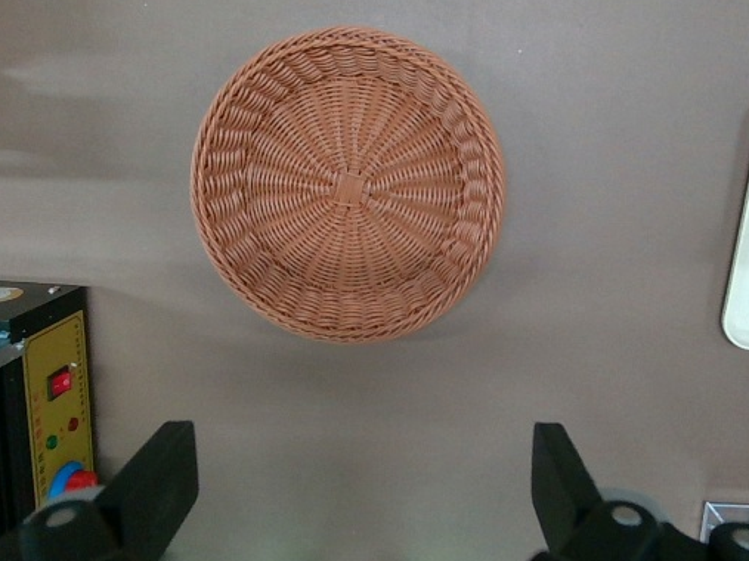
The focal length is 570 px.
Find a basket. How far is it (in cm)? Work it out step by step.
Location: (346, 166)
Opposite edges: (347, 28), (347, 341)
Apparent span = 341 - 28 = 313 px
Real span ≈ 29.1 cm
Distance = focal length * real span / apparent span = 570 * 29.1 / 313 = 53.0 cm
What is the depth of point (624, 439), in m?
0.64
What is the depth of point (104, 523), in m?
0.10
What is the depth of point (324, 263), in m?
0.59
